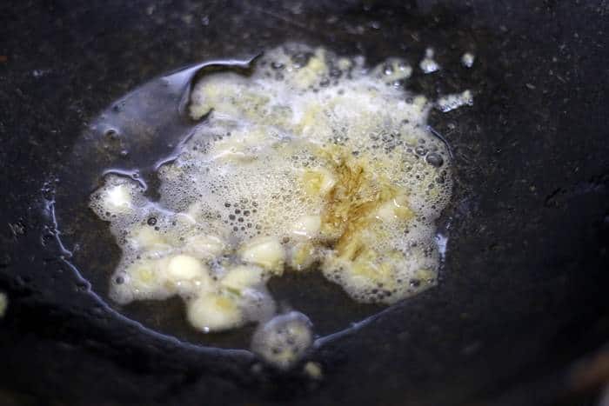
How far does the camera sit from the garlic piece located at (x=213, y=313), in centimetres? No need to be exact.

About 32 cm.

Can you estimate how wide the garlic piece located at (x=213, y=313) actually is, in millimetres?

About 11 mm.

